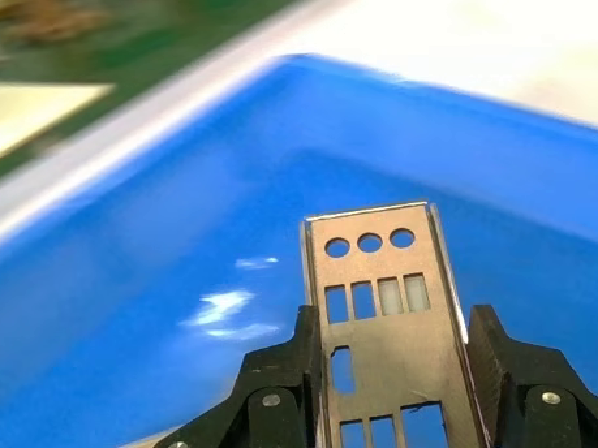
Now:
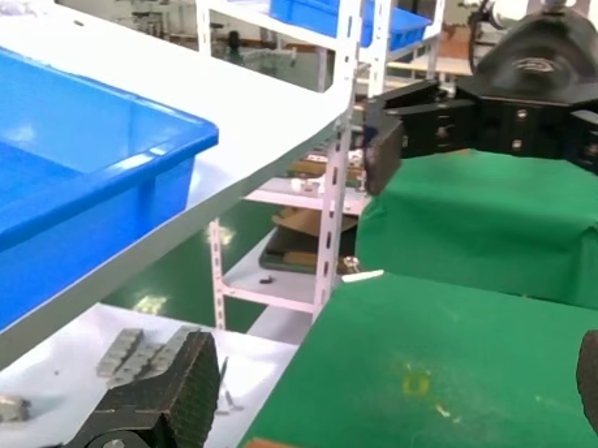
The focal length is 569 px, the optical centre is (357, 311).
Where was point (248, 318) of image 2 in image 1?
hidden
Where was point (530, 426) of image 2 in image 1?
out of view
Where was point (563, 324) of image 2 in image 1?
out of view
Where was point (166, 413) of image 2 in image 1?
on the gripper
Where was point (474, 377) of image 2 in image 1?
out of view
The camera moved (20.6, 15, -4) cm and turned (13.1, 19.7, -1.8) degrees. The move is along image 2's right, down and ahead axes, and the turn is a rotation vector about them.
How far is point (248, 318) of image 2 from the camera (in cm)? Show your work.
Match in image 1: hidden, so can't triangulate
Depth by eye ≈ 213.0 cm
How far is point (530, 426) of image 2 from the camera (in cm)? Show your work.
Match in image 1: out of view, so can't triangulate
Depth by eye ≈ 65.8 cm
